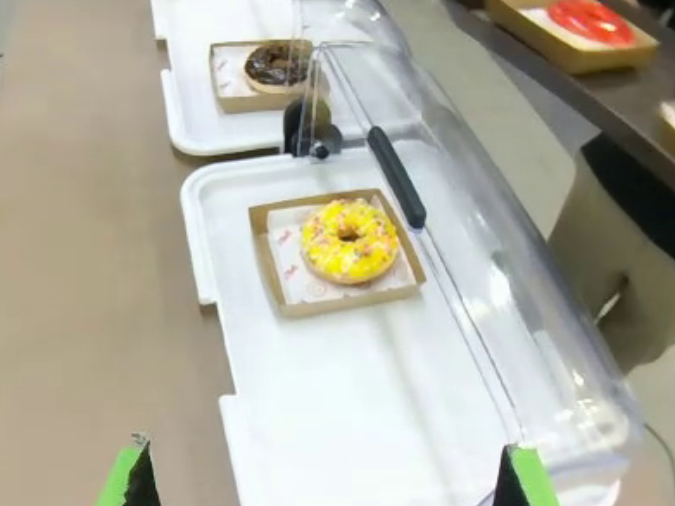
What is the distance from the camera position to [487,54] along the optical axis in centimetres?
263.9

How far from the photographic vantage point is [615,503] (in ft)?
1.54

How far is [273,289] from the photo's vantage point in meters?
0.58

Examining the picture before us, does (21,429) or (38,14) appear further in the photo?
(38,14)

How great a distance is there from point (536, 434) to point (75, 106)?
2.298ft

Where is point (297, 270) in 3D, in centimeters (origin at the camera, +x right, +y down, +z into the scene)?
(-3.8, 1.6, 60.5)

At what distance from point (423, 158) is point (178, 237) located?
0.957 feet

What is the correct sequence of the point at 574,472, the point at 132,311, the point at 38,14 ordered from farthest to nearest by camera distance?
the point at 38,14, the point at 132,311, the point at 574,472

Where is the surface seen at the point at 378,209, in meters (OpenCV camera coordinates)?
(0.042, -0.044, 0.631)

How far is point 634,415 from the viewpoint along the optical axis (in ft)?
1.23

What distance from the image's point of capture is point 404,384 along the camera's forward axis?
0.53m

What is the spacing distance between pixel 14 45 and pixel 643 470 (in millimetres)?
1016

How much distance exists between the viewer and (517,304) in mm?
380

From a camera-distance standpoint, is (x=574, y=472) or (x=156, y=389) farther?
(x=156, y=389)

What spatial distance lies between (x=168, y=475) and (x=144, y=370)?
0.10m

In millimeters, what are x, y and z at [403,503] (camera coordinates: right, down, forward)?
(53, 194, 463)

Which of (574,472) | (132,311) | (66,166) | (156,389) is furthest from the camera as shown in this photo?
(66,166)

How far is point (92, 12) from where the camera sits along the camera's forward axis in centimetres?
93.9

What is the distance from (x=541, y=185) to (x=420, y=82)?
5.467 ft

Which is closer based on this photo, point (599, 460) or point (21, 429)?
point (599, 460)

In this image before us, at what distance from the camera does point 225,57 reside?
2.705ft

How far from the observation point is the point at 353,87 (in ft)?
1.67

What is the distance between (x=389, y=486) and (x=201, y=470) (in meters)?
0.15
